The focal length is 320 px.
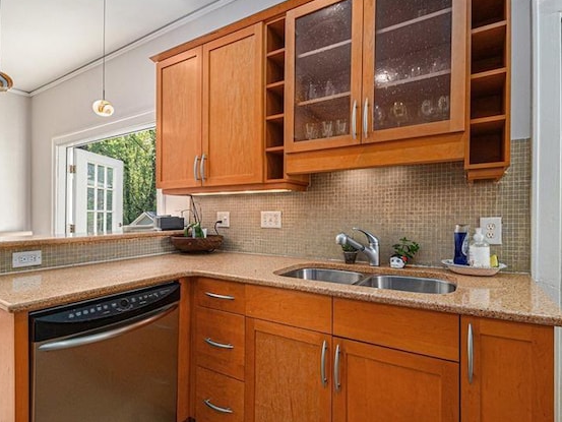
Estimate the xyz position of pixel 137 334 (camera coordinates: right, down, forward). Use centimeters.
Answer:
(-62, 53, 141)

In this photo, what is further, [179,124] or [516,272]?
[179,124]

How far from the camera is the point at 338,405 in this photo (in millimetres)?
1231

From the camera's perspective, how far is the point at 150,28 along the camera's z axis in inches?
110

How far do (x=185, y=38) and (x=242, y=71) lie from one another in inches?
41.6

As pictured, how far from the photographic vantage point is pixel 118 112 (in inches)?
123

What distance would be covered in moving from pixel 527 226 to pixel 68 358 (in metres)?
1.96

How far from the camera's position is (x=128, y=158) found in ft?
13.3

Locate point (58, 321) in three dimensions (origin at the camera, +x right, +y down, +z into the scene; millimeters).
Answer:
(-794, 395, 1162)

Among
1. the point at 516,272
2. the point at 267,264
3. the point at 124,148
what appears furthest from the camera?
the point at 124,148

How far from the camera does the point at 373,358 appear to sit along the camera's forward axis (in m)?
1.16

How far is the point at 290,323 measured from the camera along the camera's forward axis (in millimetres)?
1352

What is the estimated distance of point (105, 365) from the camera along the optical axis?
4.29ft

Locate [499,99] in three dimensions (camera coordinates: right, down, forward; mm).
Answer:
(1011, -517, 1482)

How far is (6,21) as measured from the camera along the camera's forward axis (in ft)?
8.91

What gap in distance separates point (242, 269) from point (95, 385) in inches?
29.8

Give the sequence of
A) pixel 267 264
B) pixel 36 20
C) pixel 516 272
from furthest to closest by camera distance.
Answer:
pixel 36 20, pixel 267 264, pixel 516 272

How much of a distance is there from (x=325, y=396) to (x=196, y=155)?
5.24 ft

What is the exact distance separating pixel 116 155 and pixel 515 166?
4095 mm

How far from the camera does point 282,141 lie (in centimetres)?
201

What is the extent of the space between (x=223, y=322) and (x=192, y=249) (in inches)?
30.9

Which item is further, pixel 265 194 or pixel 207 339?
pixel 265 194

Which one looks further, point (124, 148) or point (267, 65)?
point (124, 148)
